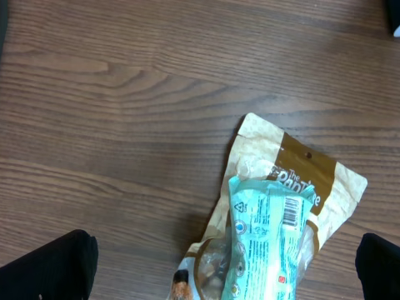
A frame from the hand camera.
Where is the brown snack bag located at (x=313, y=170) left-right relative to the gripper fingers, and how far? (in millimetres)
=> right by 91
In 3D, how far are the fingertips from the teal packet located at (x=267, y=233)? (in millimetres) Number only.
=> 154
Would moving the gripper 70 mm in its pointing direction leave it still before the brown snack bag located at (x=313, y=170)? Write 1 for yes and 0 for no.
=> 1
